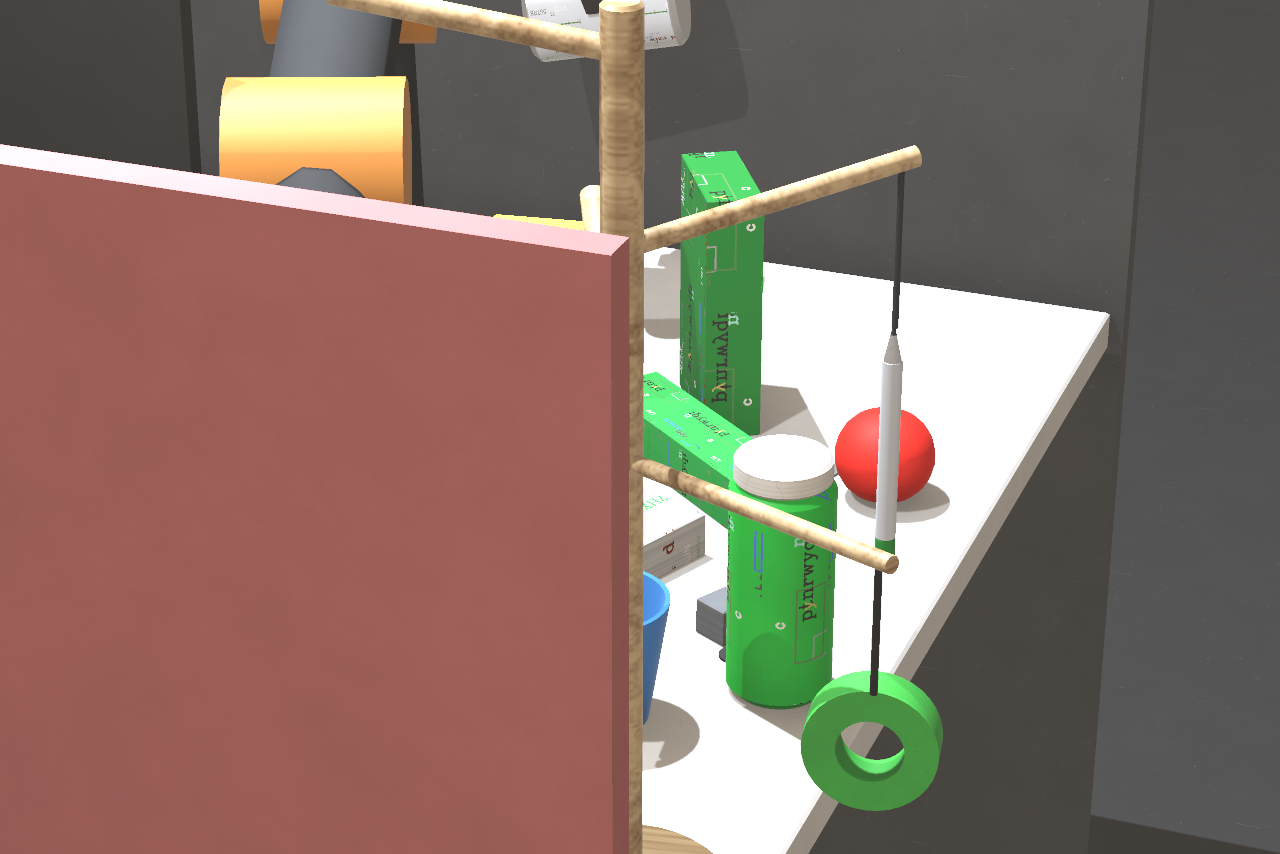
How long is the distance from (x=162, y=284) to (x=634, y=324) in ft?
0.82

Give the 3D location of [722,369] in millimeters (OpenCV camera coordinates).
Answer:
(55, -38, 2061)

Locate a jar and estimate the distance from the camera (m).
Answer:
[780, 575], 1.722 m

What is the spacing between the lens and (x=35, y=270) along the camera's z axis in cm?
130.6

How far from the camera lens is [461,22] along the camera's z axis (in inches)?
54.91

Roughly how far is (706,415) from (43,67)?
548mm

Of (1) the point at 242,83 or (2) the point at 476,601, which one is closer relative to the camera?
(2) the point at 476,601

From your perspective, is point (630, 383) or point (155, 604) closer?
point (155, 604)

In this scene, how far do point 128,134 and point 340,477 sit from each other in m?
0.42

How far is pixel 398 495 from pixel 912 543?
71.8 cm

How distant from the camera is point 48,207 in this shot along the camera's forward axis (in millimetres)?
1290

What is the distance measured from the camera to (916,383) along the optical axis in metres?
2.16

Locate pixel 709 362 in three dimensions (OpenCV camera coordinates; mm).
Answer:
(46, -43, 2057)

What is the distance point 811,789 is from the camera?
1.69 metres

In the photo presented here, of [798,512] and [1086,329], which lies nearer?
[798,512]

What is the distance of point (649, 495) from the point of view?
6.378 feet

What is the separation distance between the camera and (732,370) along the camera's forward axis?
2.06 meters

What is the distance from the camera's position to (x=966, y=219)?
2.29 m
